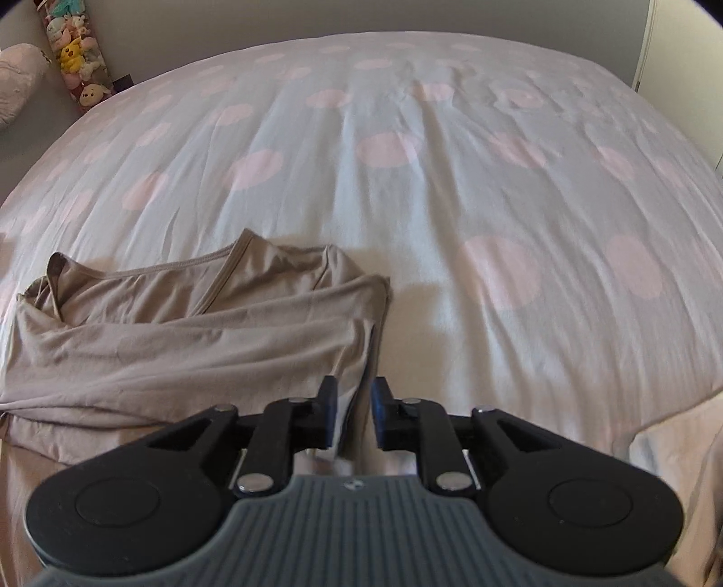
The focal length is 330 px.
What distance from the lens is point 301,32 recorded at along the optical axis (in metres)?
1.234

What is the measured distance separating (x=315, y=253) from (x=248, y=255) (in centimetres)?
5.1

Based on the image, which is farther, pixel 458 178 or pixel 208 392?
pixel 458 178

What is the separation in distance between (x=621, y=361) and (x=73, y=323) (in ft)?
1.519

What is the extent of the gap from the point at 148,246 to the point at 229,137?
193 millimetres

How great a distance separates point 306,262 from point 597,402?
231 mm

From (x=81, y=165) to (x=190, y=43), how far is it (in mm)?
1373

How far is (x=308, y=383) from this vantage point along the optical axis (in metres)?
0.196

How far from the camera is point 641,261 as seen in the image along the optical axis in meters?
0.231

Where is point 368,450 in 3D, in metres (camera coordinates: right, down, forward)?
(0.007, 0.080, 0.173)

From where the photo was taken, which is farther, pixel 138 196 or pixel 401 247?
pixel 138 196

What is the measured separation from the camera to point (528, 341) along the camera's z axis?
206mm

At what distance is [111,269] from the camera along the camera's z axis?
0.278m

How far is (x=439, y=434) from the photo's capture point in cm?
7.6

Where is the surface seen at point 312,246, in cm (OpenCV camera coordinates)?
(-3.4, -4.6, 26.7)

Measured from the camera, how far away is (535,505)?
0.046 m

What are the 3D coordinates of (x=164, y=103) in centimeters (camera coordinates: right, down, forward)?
(-39.4, -41.6, 52.9)

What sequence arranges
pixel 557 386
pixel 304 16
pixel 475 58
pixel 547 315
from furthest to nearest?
1. pixel 304 16
2. pixel 475 58
3. pixel 547 315
4. pixel 557 386

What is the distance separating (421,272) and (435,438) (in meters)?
0.180

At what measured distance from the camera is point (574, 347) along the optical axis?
0.199 meters

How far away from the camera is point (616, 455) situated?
0.154 m

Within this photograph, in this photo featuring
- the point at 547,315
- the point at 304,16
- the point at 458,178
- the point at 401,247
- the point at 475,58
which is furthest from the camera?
the point at 304,16

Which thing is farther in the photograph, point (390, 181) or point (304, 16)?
point (304, 16)
